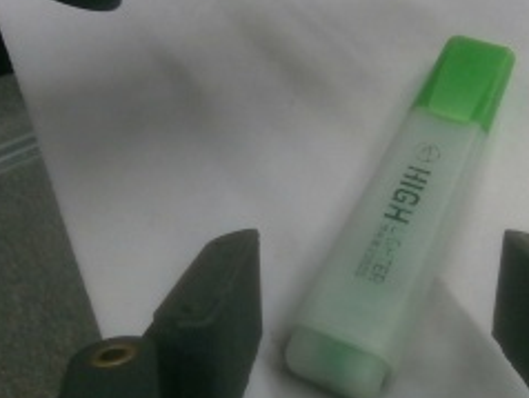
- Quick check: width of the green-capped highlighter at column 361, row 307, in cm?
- About 2.3 cm
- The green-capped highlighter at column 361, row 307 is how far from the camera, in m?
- About 0.102 m
